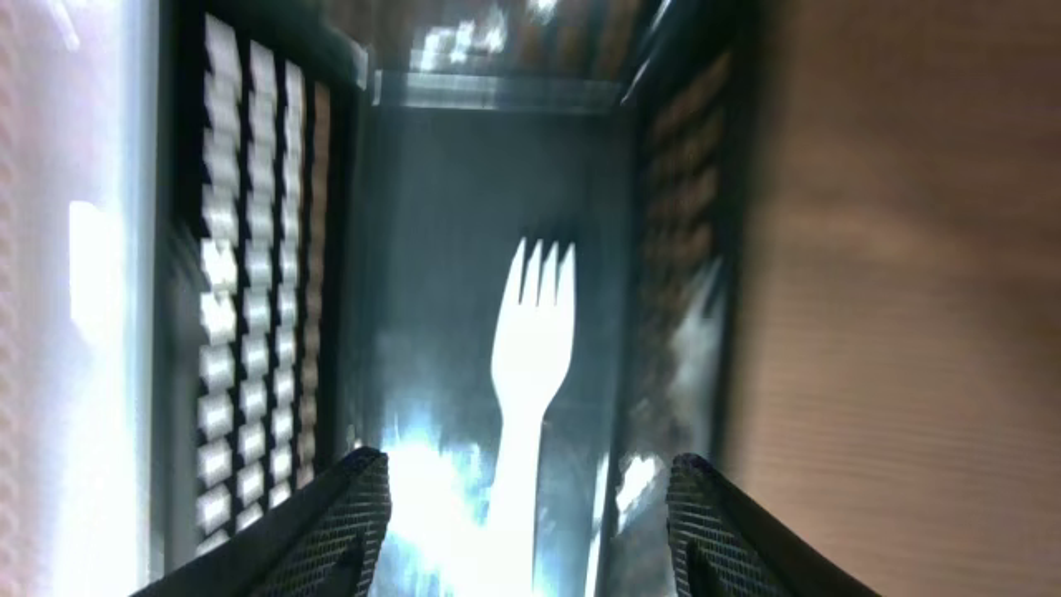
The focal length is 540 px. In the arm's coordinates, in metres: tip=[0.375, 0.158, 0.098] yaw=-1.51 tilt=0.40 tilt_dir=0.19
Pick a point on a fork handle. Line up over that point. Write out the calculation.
Fork handle: pixel (514, 495)
Where the gripper would land: (542, 381)
Offset right in the picture ≈ -0.011 m
Offset up in the picture ≈ -0.044 m
Picture right, in the arm's axes = (cos(yaw), sin(yaw)) = (cos(-1.51), sin(-1.51)) = (0.061, -0.998)
Picture up, in the arm's axes = (-sin(yaw), cos(yaw)) = (0.998, 0.061)
Move = offset right × picture right + offset up × picture up = -0.011 × (0.061, -0.998) + (-0.044) × (0.998, 0.061) = (-0.045, 0.008) m
Goal = tip + move = (0.375, 0.158) + (-0.045, 0.008) = (0.330, 0.166) m
Distance to move = √((-0.045)² + 0.008²) = 0.046 m
Lined up already (within 0.02 m)? 0.046 ≥ 0.02, so no
